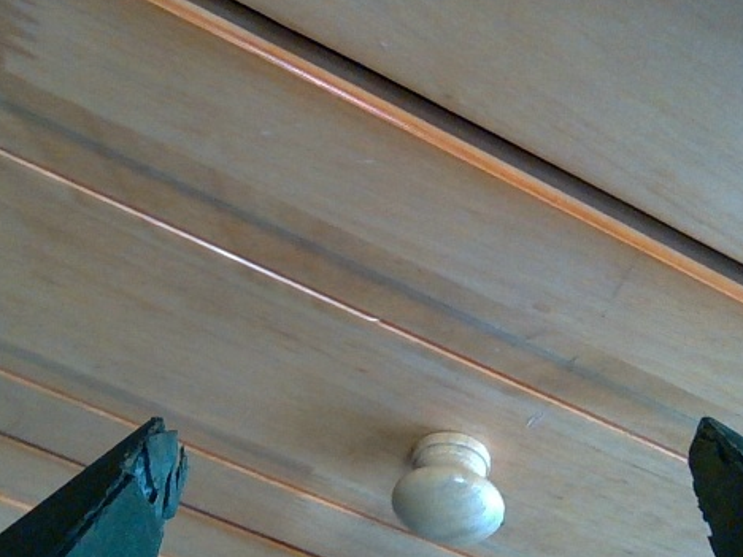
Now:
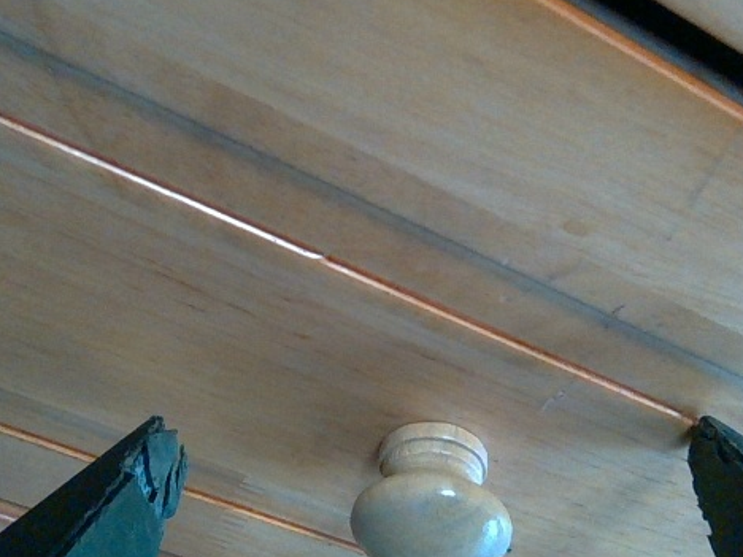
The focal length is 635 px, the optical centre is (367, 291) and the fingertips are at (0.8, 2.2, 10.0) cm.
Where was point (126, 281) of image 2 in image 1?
[245, 331]
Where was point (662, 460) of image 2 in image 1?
[616, 465]
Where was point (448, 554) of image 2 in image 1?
[458, 522]
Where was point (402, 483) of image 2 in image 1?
[427, 472]
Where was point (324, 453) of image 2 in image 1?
[373, 452]
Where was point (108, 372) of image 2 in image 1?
[224, 389]
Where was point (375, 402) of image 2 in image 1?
[410, 416]
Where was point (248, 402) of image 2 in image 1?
[320, 414]
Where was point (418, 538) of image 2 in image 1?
[437, 511]
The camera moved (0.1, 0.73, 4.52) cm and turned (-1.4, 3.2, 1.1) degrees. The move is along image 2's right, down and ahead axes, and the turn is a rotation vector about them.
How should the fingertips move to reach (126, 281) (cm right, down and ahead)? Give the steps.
In image 1: (245, 331)
Lens distortion: small
With the camera's turn undone = (245, 331) rotated by (1.4, -3.2, -1.1) degrees = (209, 319)
Parallax in x = 209 - 126 = 83 px
Pixels from centre = 209 - 367 = -158 px
Depth = (focal length · move right - pixels from centre · move ahead) / parallax = (635 · 0.1 - (-158) · 4.52) / 83 = (63.5 - (-714.16)) / 83 = 777.66 / 83 = 9.4 cm
Right of the camera = (x - centre x) · depth / focal length = (126 - 367) · 9.4 / 635 = -3.6 cm
Down from the camera = (y - centre y) · depth / focal length = (281 - 291) · 9.4 / 635 = -0.1 cm
From the fingertips = (right, down, depth) - fingertips = (-3.6, -0.1, 9.4) - (0.8, 2.2, 10.0) = (-4.4, -2.3, -0.6) cm
Between the fingers? no
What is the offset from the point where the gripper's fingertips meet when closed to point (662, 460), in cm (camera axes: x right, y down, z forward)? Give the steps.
In image 1: (616, 465)
Lens distortion: small
With the camera's turn undone = (616, 465) rotated by (1.4, -3.2, -1.1) degrees = (578, 441)
Parallax in x = 578 - 662 = -84 px
Pixels from centre = 578 - 367 = 211 px
Depth = (focal length · move right - pixels from centre · move ahead) / parallax = (635 · 0.1 - 211 · 4.52) / (-84) = (63.5 - 953.72) / (-84) = -890.22 / (-84) = 10.6 cm
Right of the camera = (x - centre x) · depth / focal length = (662 - 367) · 10.6 / 635 = 4.9 cm
Down from the camera = (y - centre y) · depth / focal length = (460 - 291) · 10.6 / 635 = 2.8 cm
From the fingertips = (right, down, depth) - fingertips = (4.9, 2.8, 10.6) - (0.8, 2.2, 10.0) = (4.1, 0.6, 0.6) cm
Between the fingers? maybe
